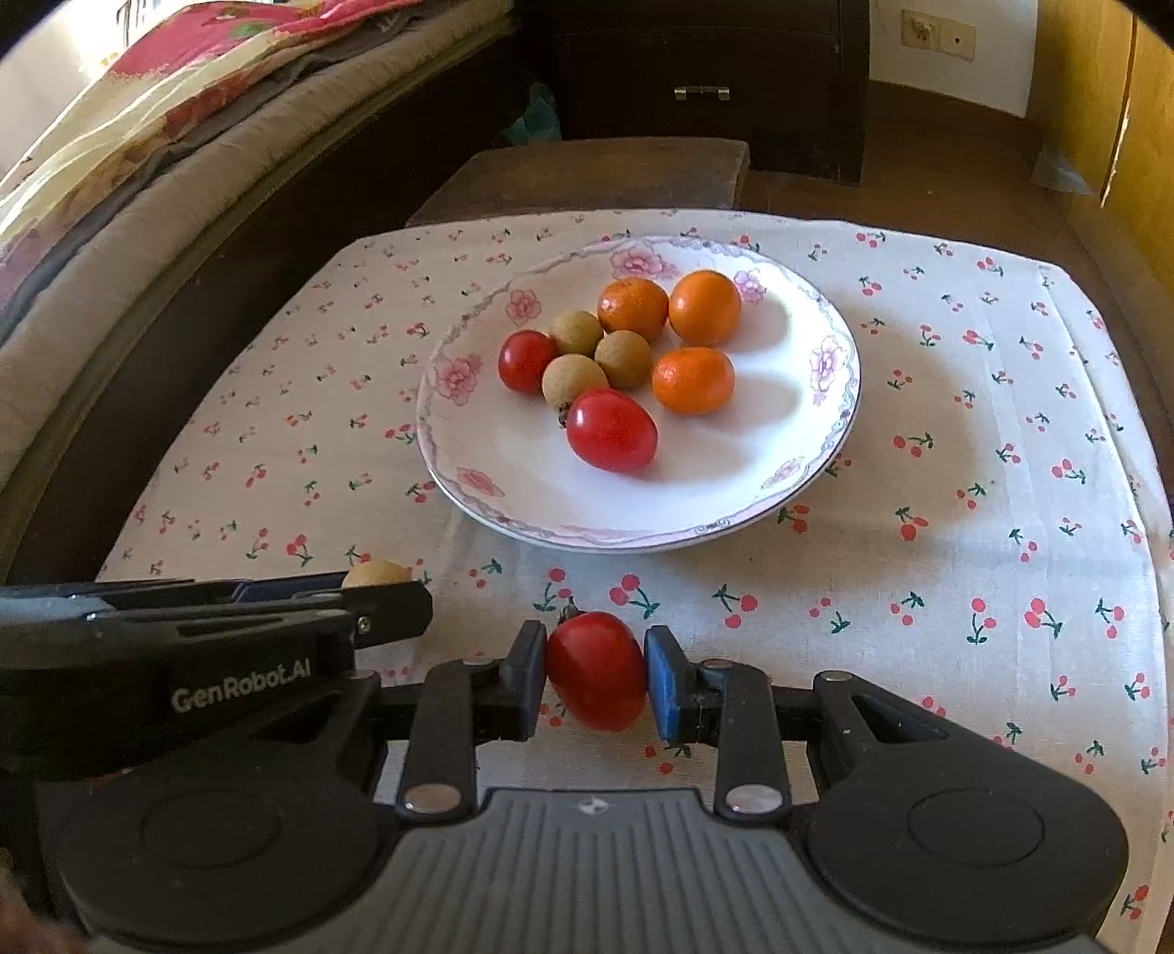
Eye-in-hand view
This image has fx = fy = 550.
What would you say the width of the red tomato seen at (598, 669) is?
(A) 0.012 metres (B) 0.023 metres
(B) 0.023 metres
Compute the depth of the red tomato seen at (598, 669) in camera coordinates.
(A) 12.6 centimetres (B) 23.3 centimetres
(A) 12.6 centimetres
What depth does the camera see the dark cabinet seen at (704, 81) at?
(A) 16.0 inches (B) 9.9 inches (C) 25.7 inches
(C) 25.7 inches
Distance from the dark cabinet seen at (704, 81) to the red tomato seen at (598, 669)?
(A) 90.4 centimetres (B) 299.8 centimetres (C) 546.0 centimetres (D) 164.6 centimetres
(A) 90.4 centimetres
